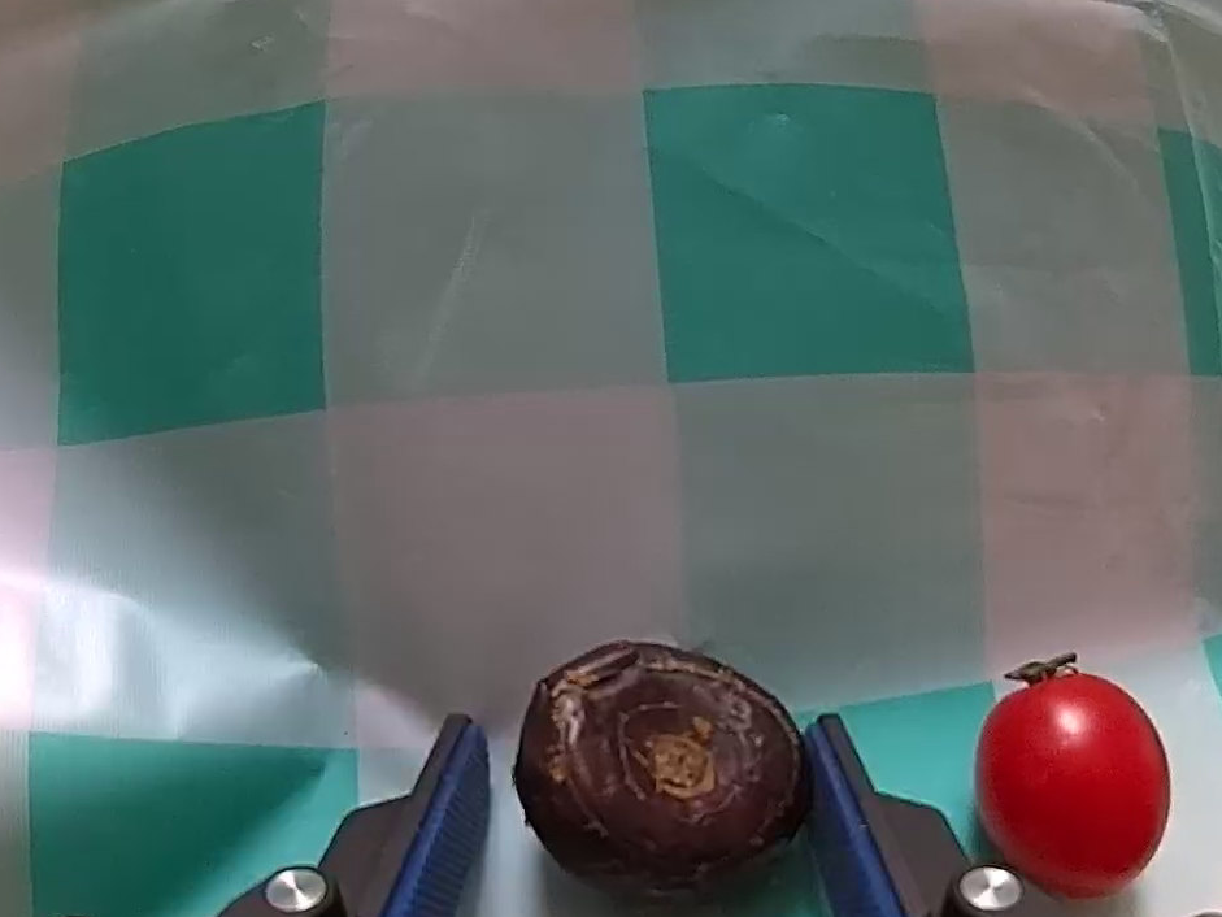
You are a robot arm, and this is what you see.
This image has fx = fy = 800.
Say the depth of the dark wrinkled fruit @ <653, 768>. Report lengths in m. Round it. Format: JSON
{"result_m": 0.10}
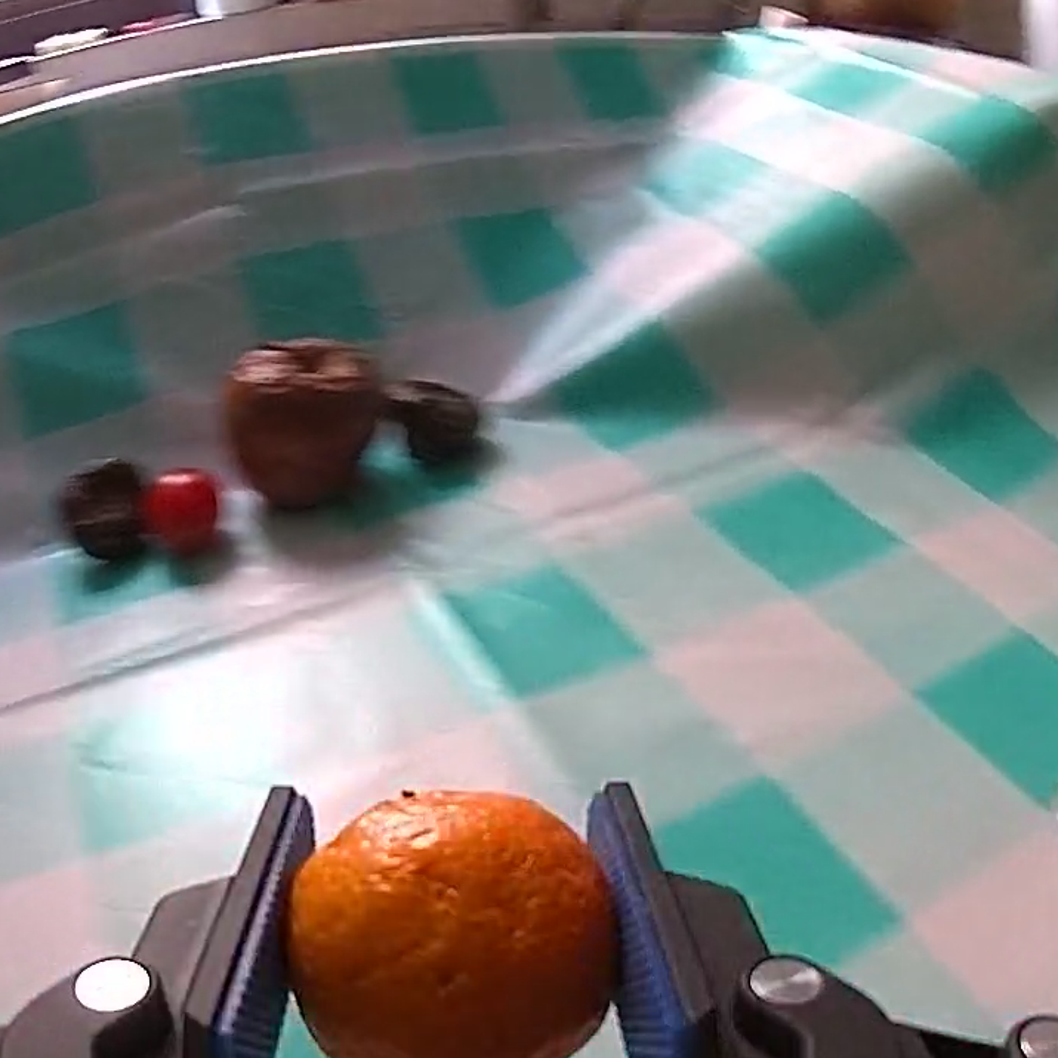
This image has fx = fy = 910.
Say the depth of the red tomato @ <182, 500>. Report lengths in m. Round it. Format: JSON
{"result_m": 0.33}
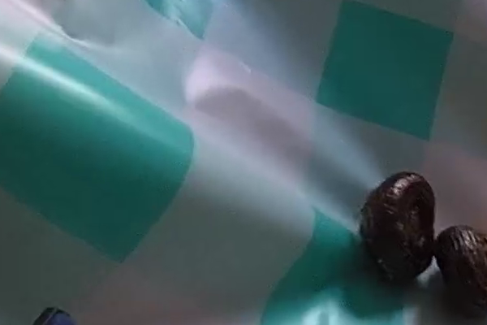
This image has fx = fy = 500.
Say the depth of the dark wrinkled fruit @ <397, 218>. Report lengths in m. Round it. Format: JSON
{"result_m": 0.19}
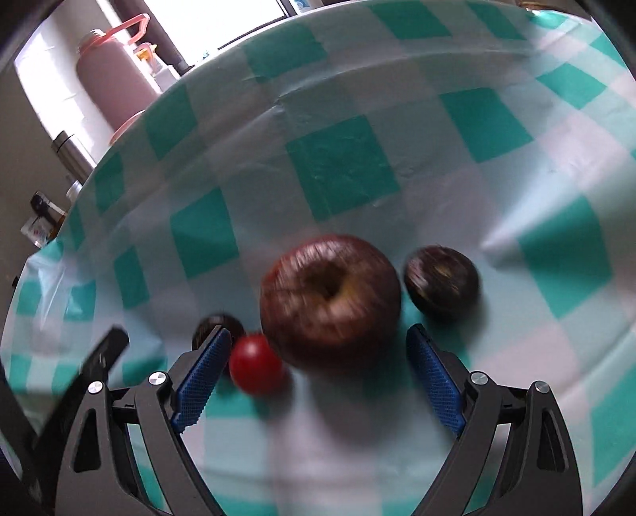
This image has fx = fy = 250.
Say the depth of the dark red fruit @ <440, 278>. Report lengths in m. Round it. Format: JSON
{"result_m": 0.10}
